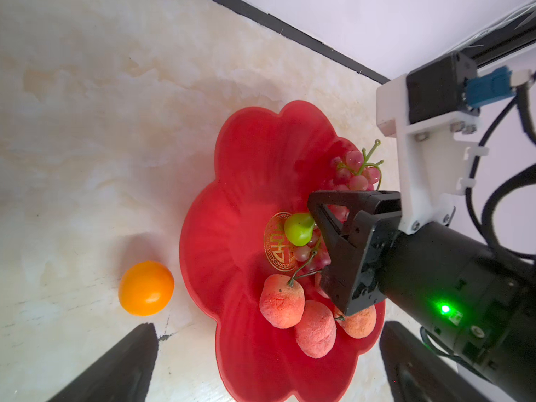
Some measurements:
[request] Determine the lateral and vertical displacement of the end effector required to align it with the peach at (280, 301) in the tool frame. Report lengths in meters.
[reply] right 0.014 m, down 0.072 m
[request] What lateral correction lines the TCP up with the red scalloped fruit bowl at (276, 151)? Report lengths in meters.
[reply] right 0.013 m
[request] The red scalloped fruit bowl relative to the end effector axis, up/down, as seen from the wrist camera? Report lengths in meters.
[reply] up 0.022 m
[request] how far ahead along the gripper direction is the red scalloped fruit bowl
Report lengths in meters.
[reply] 0.179 m
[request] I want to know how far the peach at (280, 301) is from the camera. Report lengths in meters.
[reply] 0.201 m
